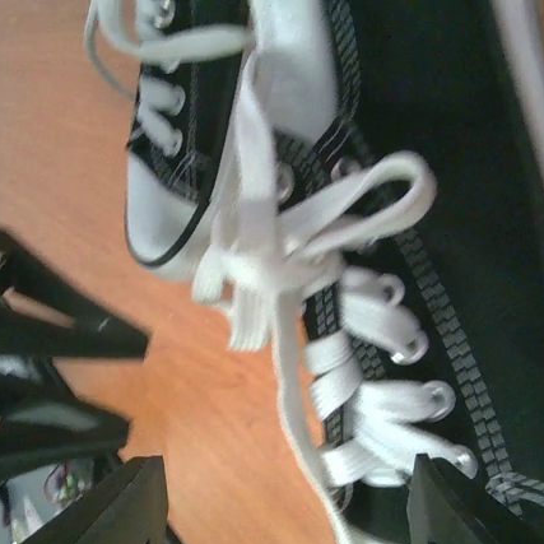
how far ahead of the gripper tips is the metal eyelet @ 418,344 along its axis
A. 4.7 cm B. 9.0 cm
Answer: A. 4.7 cm
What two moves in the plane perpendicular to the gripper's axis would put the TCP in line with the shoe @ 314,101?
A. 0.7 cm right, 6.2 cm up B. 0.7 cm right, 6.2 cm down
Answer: A. 0.7 cm right, 6.2 cm up
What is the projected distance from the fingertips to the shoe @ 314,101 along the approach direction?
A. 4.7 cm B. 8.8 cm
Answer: B. 8.8 cm
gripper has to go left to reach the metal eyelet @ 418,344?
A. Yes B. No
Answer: B. No
